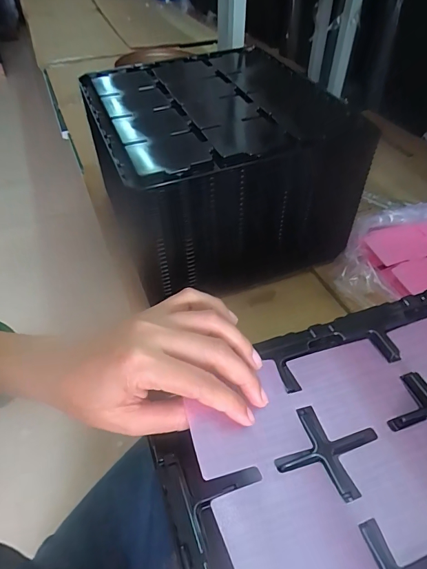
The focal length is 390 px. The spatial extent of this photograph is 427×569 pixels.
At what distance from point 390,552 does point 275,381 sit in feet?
0.421

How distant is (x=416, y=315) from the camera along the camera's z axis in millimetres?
375

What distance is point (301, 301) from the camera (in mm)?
622

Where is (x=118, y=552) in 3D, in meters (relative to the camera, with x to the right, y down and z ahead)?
(-0.120, 0.336, 0.487)

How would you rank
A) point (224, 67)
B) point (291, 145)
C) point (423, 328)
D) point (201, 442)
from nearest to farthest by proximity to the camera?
1. point (201, 442)
2. point (423, 328)
3. point (291, 145)
4. point (224, 67)

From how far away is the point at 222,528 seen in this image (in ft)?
0.737

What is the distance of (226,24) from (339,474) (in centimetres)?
83.5

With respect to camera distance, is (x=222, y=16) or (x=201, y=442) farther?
(x=222, y=16)

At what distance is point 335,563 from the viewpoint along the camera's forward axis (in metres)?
0.225

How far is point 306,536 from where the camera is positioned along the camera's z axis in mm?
231

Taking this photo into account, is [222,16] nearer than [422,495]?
No

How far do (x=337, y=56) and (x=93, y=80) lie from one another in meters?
0.667

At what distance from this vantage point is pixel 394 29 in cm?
87.8

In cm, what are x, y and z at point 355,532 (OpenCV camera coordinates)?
(9.0, 15.7, 24.5)

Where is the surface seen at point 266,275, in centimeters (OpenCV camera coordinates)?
(8.4, -1.5, 62.0)

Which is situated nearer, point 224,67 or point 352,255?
point 352,255

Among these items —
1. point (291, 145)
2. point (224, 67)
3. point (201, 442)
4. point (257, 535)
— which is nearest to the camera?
point (257, 535)

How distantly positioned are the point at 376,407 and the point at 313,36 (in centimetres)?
111.7

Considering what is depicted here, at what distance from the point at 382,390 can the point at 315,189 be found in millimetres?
290

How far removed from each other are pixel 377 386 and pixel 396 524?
0.333ft

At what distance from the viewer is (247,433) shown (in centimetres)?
26.8

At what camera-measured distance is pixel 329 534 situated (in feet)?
0.778

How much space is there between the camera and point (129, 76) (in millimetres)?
644
